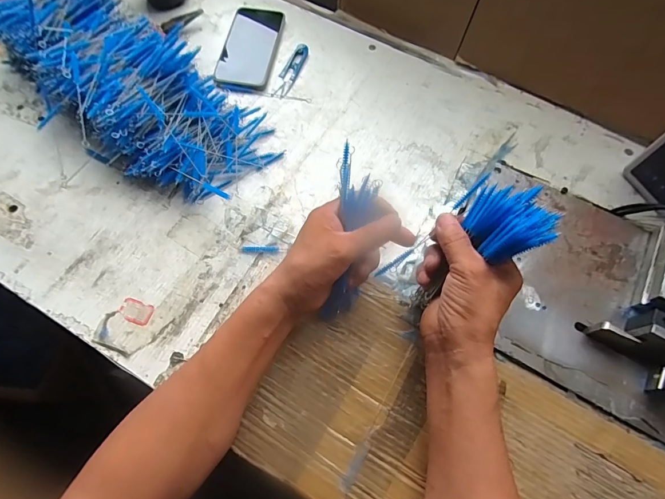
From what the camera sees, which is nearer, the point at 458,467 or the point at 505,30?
the point at 458,467

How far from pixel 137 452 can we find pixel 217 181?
0.998 ft

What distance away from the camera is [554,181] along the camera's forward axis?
49.4cm

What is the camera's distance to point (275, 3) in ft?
2.11

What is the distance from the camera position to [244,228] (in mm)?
450

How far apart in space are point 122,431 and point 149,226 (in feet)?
0.77

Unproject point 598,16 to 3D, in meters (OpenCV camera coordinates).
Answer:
(0.342, -0.299, 0.491)

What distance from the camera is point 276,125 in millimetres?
521

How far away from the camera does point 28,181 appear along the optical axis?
18.68 inches

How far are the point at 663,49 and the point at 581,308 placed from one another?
1.110 feet

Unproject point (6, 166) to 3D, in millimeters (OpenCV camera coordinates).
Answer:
(-429, -109, 484)

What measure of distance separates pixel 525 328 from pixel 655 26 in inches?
15.91

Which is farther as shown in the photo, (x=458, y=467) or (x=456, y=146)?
(x=456, y=146)

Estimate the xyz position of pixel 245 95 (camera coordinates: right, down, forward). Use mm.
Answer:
(-124, -217, 531)

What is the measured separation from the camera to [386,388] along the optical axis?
1.227 ft

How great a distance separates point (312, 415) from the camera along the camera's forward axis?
0.36 m

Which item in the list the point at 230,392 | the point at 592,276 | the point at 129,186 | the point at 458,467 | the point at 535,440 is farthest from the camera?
the point at 129,186

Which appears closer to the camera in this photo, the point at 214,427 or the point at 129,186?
the point at 214,427

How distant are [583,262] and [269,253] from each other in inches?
14.34

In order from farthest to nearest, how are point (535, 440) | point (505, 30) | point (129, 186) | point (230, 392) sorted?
1. point (505, 30)
2. point (129, 186)
3. point (535, 440)
4. point (230, 392)

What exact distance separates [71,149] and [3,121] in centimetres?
12.6

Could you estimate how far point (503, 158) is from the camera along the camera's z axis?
1.661 ft

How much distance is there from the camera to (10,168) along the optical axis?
483 mm
